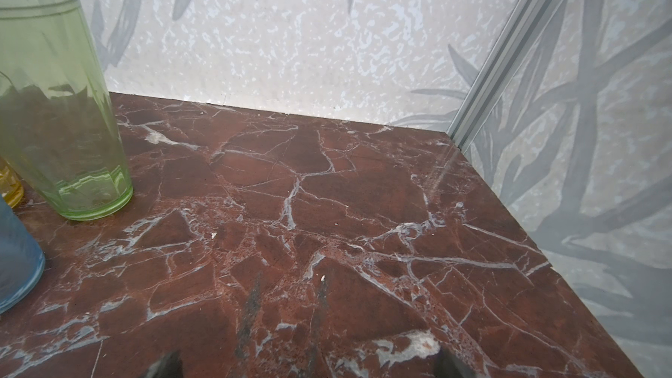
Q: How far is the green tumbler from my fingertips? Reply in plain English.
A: The gap from the gripper tips to the green tumbler is around 7.9 in.
